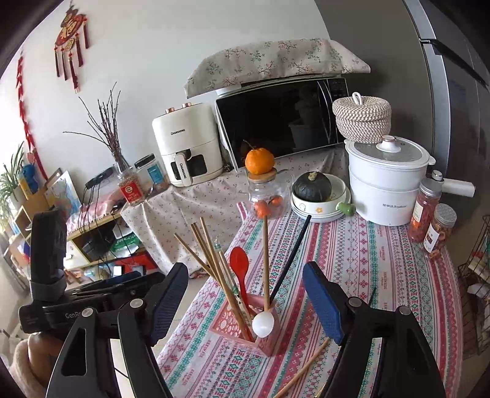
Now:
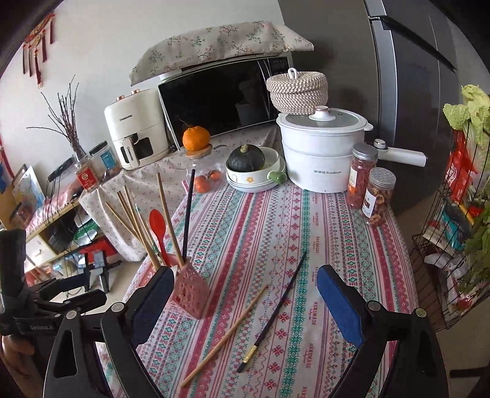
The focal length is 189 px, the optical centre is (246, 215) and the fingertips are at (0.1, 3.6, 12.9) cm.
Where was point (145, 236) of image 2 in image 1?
[223, 273]
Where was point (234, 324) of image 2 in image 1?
[307, 362]
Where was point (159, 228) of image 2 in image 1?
[241, 268]
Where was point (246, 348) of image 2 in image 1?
[318, 384]
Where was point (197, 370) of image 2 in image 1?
out of view
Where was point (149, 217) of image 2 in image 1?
[231, 255]
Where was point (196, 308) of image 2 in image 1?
[267, 345]
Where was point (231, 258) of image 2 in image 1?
[303, 293]
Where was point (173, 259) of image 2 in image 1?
[255, 300]
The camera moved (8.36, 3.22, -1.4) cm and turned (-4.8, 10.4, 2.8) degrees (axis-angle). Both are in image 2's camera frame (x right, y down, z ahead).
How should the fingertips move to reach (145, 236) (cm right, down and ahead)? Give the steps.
In image 1: (223, 273)
Lens distortion: too large to triangulate
Depth by eye ≈ 26.0 cm
Right of the camera ≈ -15.5 cm
Down from the camera ≈ 3.3 cm
Offset = (right, down, depth) − fingertips = (-15.5, 3.3, 26.0) − (0.1, 3.6, 12.9) = (-15.6, -0.3, 13.1) cm
Between the fingers? no
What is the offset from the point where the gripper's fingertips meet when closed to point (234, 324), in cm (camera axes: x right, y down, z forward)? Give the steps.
In image 1: (307, 362)
Lens distortion: too large to triangulate
Depth by eye ≈ 26.3 cm
Right of the camera ≈ -1.9 cm
Down from the camera ≈ 17.3 cm
Offset = (right, down, depth) − fingertips = (-1.9, 17.3, 26.3) − (0.1, 3.6, 12.9) = (-2.0, 13.7, 13.4) cm
Between the fingers? no
